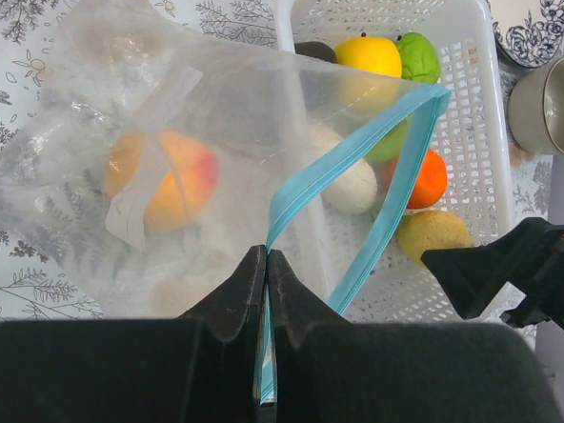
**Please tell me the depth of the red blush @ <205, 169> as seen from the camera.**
321 mm

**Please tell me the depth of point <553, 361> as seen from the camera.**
677 mm

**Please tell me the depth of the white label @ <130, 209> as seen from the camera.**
307 mm

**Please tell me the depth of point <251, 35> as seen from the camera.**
383 mm

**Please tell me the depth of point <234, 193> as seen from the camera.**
344 mm

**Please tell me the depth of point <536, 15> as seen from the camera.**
606 mm

